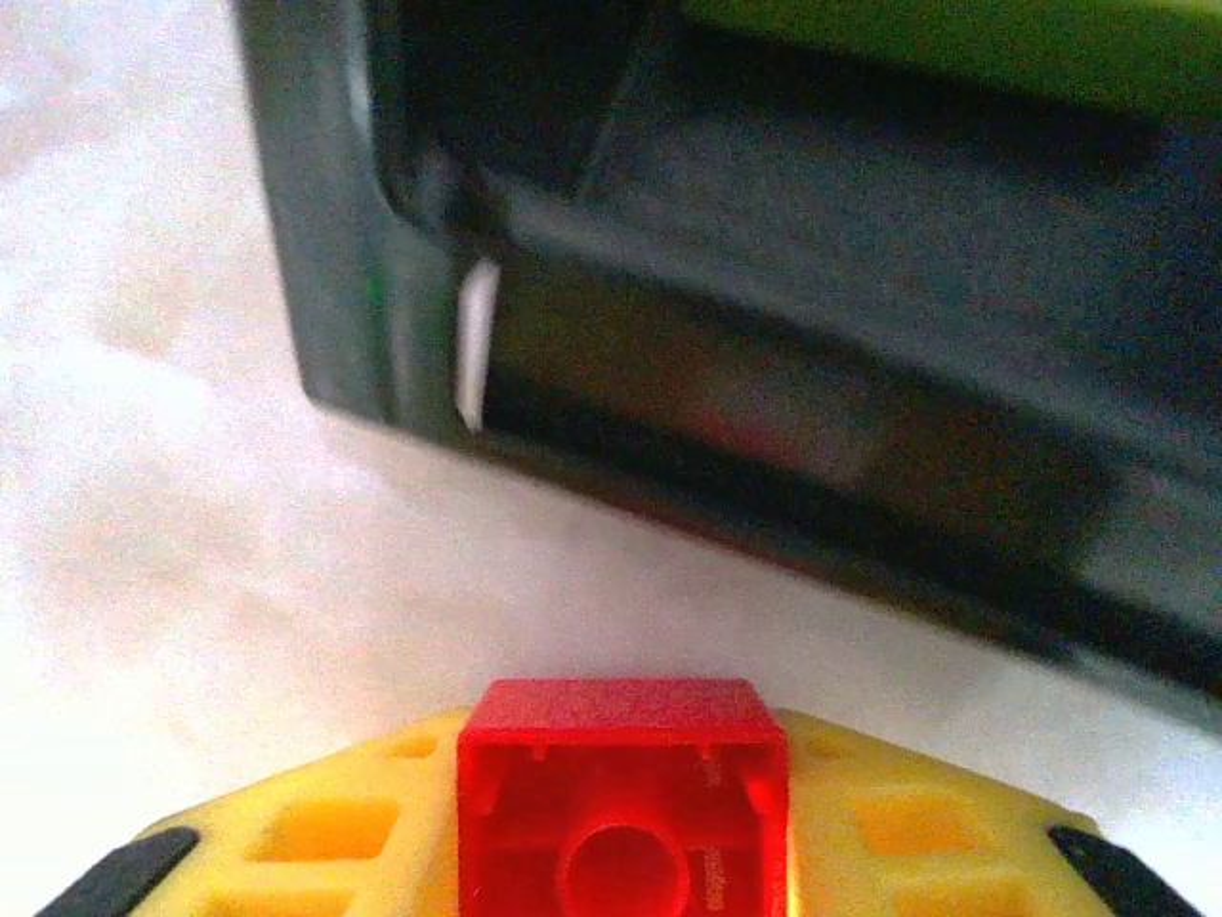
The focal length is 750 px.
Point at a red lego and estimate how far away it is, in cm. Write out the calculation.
Location: (625, 791)
Edge pixels: (457, 797), (787, 797)
Apparent size = 787 - 457 = 330 px
True size: about 3.2 cm
Depth = focal length * true size / apparent size = 750 * 3.2 / 330 = 7.3 cm
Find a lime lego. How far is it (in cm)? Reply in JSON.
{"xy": [993, 39], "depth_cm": 7.8}
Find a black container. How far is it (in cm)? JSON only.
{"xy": [764, 383], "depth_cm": 5.5}
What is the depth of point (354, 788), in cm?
7.1
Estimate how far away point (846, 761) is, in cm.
7.6
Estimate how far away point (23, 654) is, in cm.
9.7
